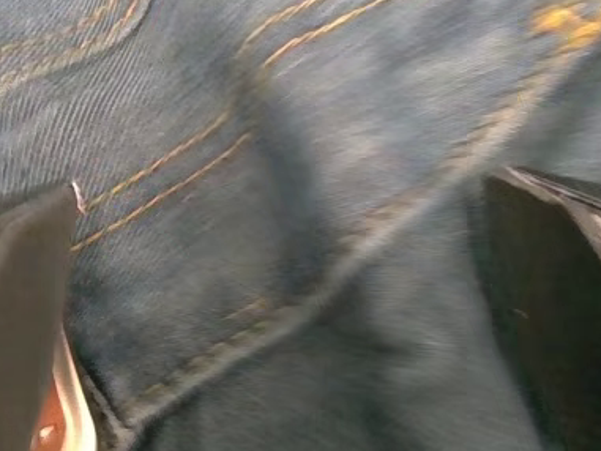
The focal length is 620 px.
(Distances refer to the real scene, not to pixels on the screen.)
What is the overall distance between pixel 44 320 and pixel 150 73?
0.052m

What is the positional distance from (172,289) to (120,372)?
16mm

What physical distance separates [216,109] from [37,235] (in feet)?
0.141

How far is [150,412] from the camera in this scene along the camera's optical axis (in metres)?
0.103

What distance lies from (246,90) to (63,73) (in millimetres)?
36

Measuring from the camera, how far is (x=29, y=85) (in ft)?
0.369

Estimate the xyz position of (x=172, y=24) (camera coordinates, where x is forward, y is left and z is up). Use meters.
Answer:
(0.113, 0.024, 0.037)

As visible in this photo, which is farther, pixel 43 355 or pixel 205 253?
pixel 205 253

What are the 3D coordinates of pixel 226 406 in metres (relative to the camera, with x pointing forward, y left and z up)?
(0.103, 0.012, -0.029)

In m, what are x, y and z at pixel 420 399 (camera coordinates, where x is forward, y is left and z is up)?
(0.097, -0.018, -0.026)

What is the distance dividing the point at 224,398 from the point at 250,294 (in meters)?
0.017

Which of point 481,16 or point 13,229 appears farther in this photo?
point 481,16

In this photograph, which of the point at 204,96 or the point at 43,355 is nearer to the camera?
the point at 43,355

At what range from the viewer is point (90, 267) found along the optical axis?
0.352 feet

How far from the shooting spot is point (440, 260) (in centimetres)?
10.0

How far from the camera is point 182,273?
4.25 inches

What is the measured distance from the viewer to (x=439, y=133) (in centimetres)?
10.2

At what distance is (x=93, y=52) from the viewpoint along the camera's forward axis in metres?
0.113

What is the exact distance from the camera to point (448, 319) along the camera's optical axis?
9.8 centimetres

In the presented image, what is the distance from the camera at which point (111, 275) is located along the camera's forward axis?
107 mm

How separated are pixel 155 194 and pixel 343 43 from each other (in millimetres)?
42
